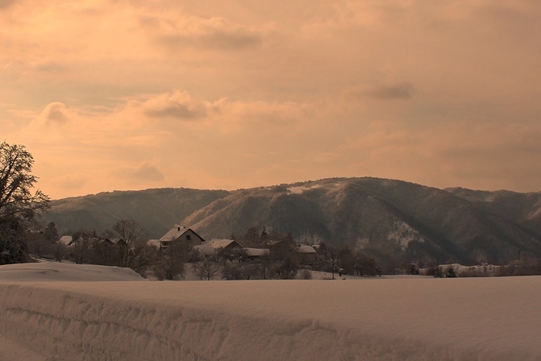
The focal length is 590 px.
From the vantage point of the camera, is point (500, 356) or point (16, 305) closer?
point (500, 356)

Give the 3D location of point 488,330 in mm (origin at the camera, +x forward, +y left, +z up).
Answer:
(4860, -1814, -1250)

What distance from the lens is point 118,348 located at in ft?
27.2

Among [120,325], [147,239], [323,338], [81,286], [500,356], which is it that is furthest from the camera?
[147,239]

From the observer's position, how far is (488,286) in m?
8.18

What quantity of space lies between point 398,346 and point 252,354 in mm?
1790

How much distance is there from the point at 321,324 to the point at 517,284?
13.2 feet

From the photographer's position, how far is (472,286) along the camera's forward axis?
8.39 metres

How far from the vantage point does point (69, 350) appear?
31.0 feet

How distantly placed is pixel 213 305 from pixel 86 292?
145 inches

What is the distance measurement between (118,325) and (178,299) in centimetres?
97

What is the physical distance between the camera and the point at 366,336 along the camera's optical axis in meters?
5.07

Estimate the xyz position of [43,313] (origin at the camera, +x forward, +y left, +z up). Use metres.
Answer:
(10.83, 4.13, -2.44)

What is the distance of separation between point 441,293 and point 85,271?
20686 millimetres

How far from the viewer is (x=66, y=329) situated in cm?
976

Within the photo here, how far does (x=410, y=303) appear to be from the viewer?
6763mm

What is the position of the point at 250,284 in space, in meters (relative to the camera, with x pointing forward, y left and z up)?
(11.64, 0.39, -2.07)

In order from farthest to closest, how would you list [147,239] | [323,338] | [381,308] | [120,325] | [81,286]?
[147,239]
[81,286]
[120,325]
[381,308]
[323,338]

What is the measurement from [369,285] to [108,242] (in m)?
65.8

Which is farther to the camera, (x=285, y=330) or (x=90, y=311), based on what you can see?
(x=90, y=311)

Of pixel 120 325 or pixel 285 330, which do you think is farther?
pixel 120 325

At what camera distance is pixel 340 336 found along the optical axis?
532cm

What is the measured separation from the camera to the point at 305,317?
5.90m
